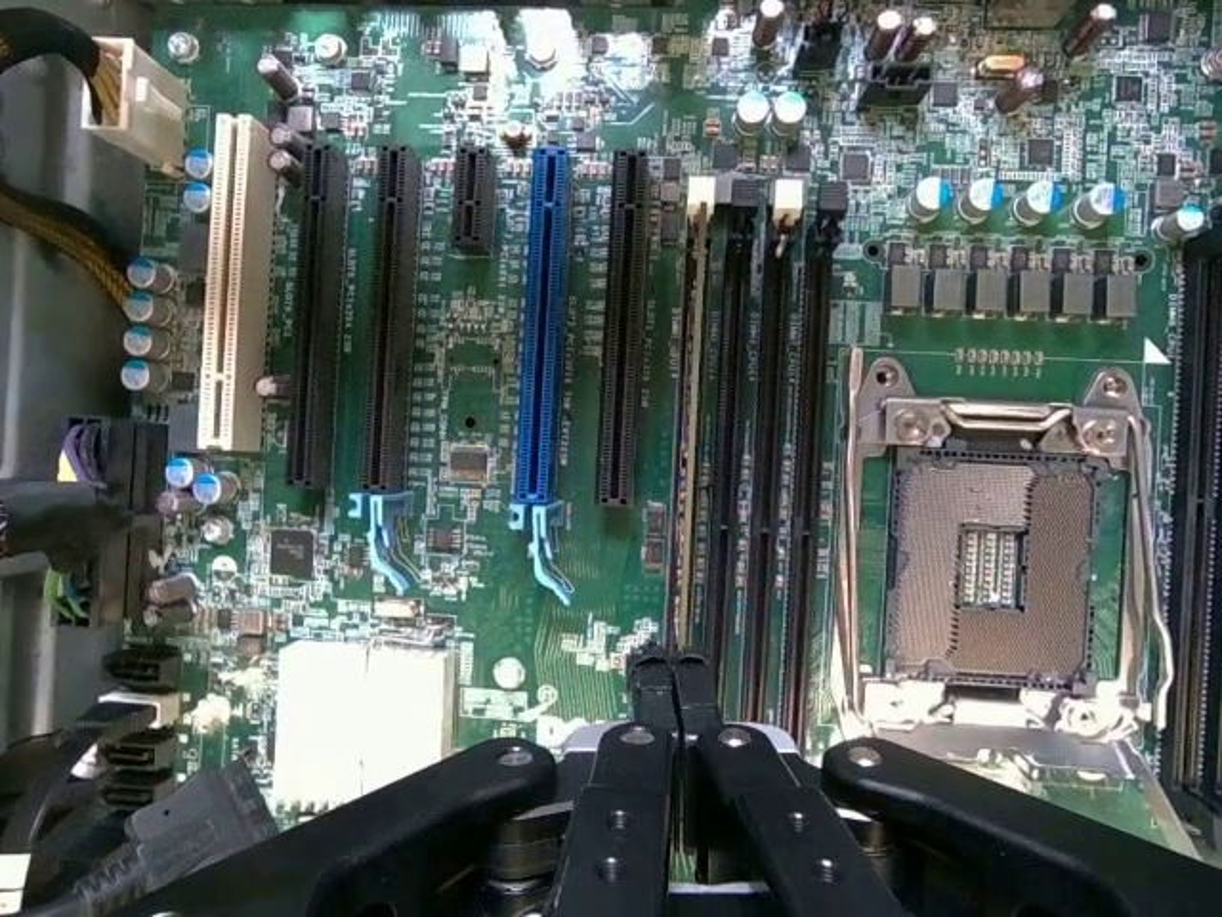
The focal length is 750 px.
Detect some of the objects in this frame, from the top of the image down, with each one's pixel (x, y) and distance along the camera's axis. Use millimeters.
white power connector: [153, 106]; 188 mm
green motherboard: [799, 360]; 191 mm
black power connector: [130, 453]; 190 mm
black cable connector: [214, 816]; 155 mm

